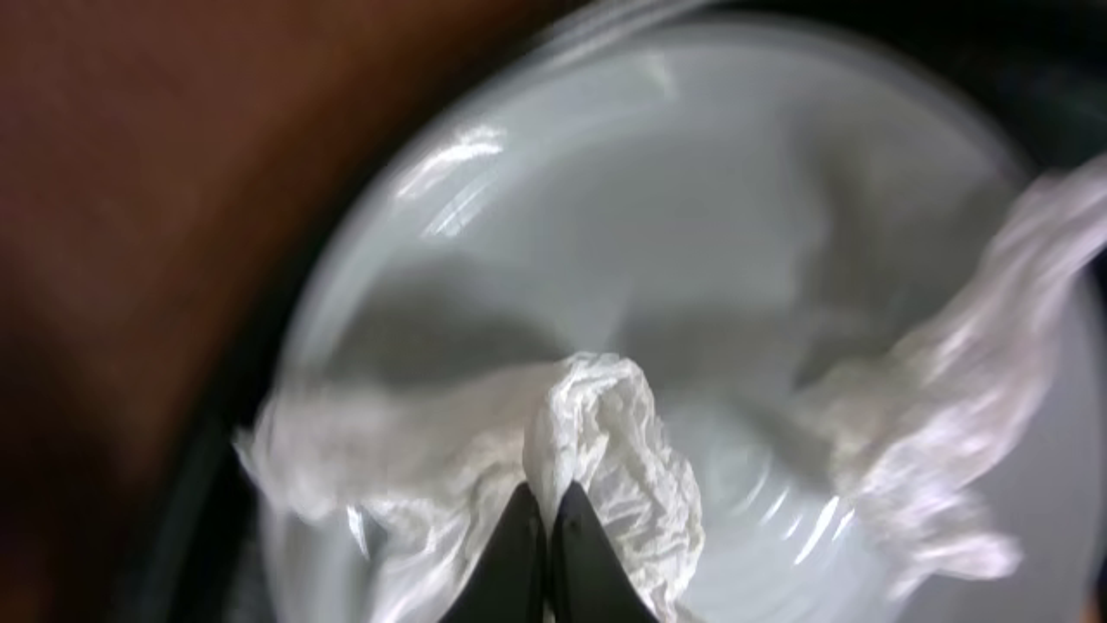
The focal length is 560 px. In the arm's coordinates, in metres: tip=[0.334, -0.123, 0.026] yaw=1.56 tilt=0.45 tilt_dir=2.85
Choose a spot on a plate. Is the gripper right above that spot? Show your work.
Plate: pixel (704, 201)
Going straight down, the gripper lands at: (533, 465)
Gap right in the picture ≈ 0.041 m
Gap up in the picture ≈ 0.060 m
Picture right, in the arm's axes = (cos(yaw), sin(yaw)) = (cos(1.56), sin(1.56)) = (0.011, 1.000)
Picture up, in the arm's axes = (-sin(yaw), cos(yaw)) = (-1.000, 0.011)
Move = gap right × picture right + gap up × picture up = 0.041 × (0.011, 1.000) + 0.060 × (-1.000, 0.011) = (-0.060, 0.042) m
Target = tip + move = (0.334, -0.123) + (-0.060, 0.042) = (0.274, -0.081) m
Length of the move = √((-0.060)² + 0.042²) = 0.073 m
Lined up (within 0.02 m)? 0.073 ≥ 0.02, so no
